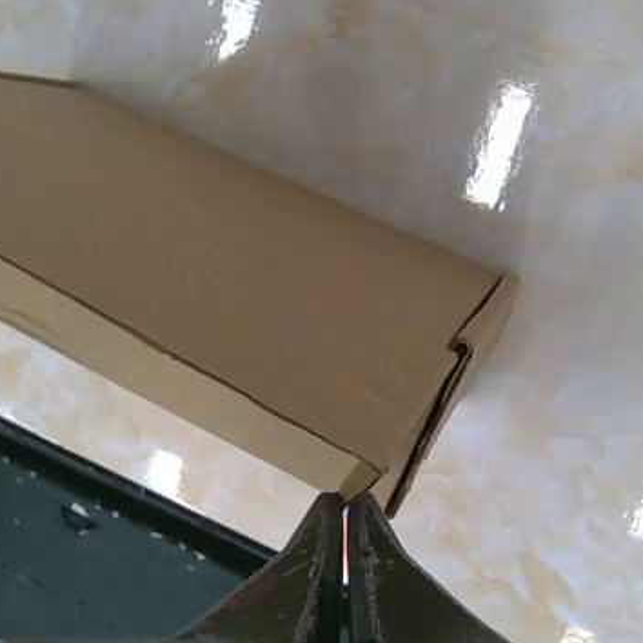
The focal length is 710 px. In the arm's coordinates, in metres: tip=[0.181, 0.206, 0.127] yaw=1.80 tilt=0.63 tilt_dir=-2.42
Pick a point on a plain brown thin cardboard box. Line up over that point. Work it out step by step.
Plain brown thin cardboard box: pixel (298, 327)
Spot straight below the gripper: (458, 364)
Error right in the image ≈ -0.016 m
Error up in the image ≈ 0.034 m
Image right, in the arm's axes = (cos(yaw), sin(yaw)) = (cos(1.80), sin(1.80)) = (-0.227, 0.974)
Image up, in the arm's axes = (-sin(yaw), cos(yaw)) = (-0.974, -0.227)
Move = error right * image right + error up * image up = -0.016 * (-0.227, 0.974) + 0.034 * (-0.974, -0.227) = (-0.029, -0.023) m
New position = tip + move = (0.181, 0.206) + (-0.029, -0.023) = (0.152, 0.183) m
Length of the move = sqrt((-0.029)^2 + (-0.023)^2) = 0.037 m
Already lined up (within 0.02 m)? 0.037 >= 0.02, so no
